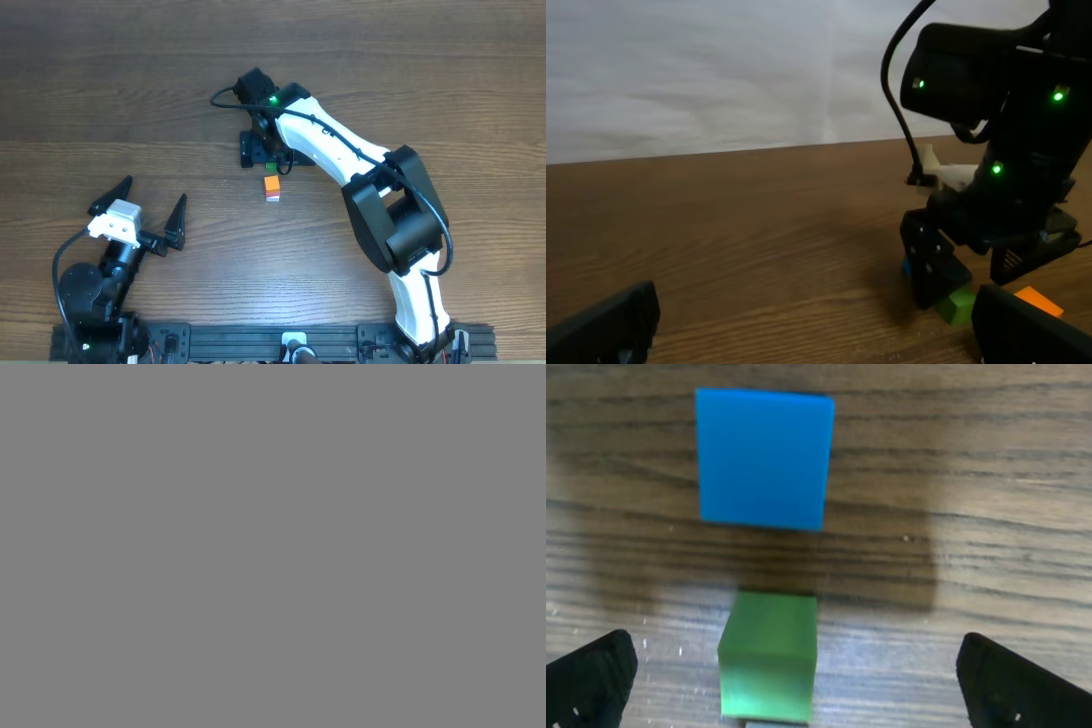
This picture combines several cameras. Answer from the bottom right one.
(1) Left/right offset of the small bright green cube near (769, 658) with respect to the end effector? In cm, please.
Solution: 0.7 cm left
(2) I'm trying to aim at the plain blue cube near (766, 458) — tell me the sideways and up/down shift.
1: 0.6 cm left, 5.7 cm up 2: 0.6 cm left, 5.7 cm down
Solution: 1
